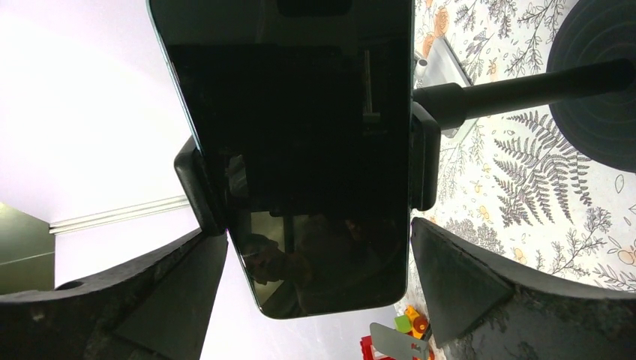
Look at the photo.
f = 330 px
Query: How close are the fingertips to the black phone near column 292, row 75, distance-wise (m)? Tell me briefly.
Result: Distance from the fingertips to the black phone: 0.077 m.
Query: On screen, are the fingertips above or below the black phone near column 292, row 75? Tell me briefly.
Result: In the picture, the fingertips are below the black phone near column 292, row 75.
